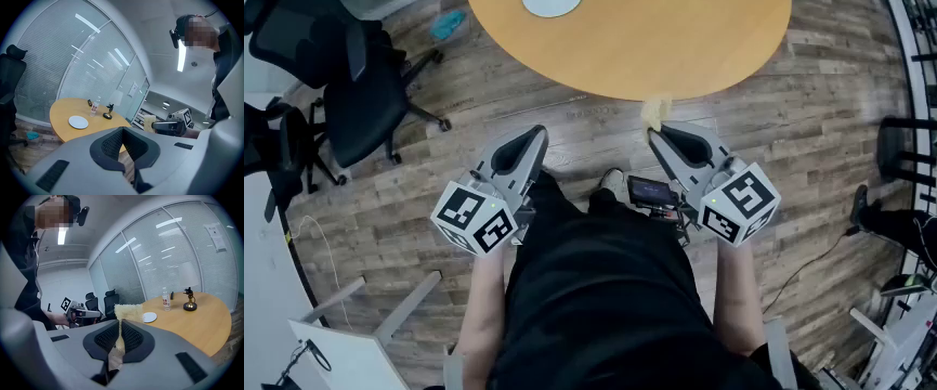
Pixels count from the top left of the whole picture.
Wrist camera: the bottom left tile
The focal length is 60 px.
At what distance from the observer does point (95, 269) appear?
2049 millimetres

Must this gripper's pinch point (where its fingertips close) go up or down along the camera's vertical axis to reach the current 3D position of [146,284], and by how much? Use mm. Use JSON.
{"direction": "up", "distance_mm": 200}

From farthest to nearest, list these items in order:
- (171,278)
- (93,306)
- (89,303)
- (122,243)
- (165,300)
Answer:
1. (93,306)
2. (89,303)
3. (122,243)
4. (171,278)
5. (165,300)

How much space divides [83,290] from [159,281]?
8.893ft

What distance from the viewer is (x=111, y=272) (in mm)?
1589

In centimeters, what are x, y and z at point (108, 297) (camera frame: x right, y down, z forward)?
(-37.5, 16.2, 153.0)

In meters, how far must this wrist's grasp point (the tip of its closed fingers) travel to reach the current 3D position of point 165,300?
0.521

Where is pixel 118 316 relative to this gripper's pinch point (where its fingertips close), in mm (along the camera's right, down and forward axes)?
(-1, -3, 3)

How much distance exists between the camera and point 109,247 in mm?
1361

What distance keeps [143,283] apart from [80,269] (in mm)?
2803

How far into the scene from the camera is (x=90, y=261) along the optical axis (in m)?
2.136

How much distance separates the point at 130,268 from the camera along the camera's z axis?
120.9 centimetres

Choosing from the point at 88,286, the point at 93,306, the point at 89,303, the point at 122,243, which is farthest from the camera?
the point at 88,286

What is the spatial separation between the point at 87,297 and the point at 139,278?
1416mm

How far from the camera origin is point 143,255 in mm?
957

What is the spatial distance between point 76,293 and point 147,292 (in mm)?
2604

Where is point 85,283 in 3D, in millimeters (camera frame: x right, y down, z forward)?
(-1665, -388, 2337)

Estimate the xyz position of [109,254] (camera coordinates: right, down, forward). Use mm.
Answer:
(-345, -1046, 1434)

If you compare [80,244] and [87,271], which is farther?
[87,271]

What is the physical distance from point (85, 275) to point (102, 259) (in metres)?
1.327

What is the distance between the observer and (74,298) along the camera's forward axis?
6.476 ft

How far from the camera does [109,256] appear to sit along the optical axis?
146.4cm

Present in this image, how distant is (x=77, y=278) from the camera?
84.02 inches

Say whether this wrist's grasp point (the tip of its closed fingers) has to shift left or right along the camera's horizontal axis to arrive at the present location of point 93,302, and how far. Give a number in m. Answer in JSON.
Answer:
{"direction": "left", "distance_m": 0.849}

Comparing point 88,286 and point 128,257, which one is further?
point 88,286

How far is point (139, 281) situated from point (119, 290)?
0.640 metres
